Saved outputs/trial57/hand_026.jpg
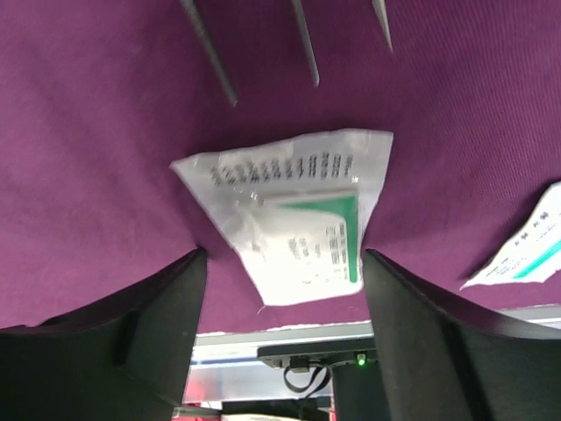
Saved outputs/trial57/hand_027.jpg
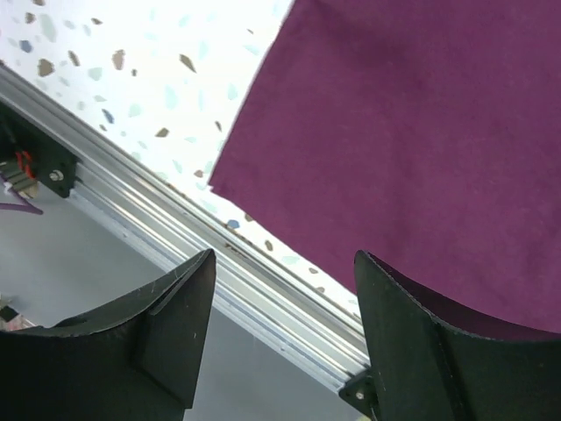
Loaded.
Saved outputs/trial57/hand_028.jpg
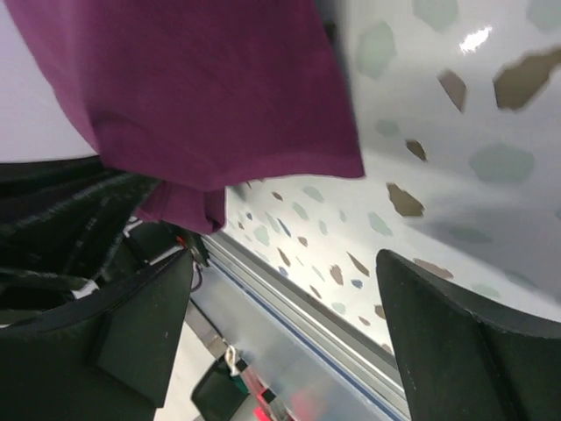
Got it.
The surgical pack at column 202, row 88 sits 0.156 m from the camera.
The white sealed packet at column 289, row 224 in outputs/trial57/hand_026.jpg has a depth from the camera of 0.133 m.
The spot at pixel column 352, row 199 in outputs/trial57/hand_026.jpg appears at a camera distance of 0.121 m.
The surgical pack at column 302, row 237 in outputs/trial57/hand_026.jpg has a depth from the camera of 0.142 m.
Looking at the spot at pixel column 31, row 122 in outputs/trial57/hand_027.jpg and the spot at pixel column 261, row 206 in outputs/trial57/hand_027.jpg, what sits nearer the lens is the spot at pixel column 261, row 206 in outputs/trial57/hand_027.jpg.
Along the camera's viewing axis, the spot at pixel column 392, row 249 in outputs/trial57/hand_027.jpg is 0.295 m out.
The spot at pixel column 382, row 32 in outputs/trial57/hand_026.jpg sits 0.072 m from the camera.
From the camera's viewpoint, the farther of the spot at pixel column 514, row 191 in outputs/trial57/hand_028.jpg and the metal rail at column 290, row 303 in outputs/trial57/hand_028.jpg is the metal rail at column 290, row 303 in outputs/trial57/hand_028.jpg.
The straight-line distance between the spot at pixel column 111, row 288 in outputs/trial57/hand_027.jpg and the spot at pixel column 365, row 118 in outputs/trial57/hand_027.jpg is 0.444 m.
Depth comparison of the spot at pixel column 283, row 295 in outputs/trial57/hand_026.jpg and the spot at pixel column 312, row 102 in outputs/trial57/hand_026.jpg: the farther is the spot at pixel column 283, row 295 in outputs/trial57/hand_026.jpg.
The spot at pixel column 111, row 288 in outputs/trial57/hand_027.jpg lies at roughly 0.506 m from the camera.
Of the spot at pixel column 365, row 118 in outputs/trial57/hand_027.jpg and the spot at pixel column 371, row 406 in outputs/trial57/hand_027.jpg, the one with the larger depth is the spot at pixel column 371, row 406 in outputs/trial57/hand_027.jpg.
